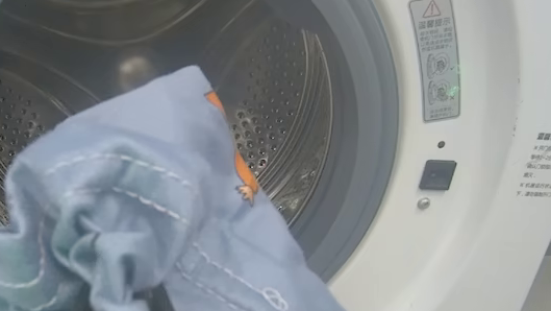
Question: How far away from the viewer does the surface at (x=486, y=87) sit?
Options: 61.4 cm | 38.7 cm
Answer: 38.7 cm

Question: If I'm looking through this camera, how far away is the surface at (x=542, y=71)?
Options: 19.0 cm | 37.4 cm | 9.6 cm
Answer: 37.4 cm

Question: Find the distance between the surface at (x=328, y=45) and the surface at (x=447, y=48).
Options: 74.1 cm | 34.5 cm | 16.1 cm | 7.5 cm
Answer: 7.5 cm

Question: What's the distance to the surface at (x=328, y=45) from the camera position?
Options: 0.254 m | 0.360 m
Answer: 0.360 m

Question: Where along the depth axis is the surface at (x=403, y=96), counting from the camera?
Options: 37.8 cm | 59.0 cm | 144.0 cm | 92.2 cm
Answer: 37.8 cm

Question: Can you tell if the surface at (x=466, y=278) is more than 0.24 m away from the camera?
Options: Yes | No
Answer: Yes

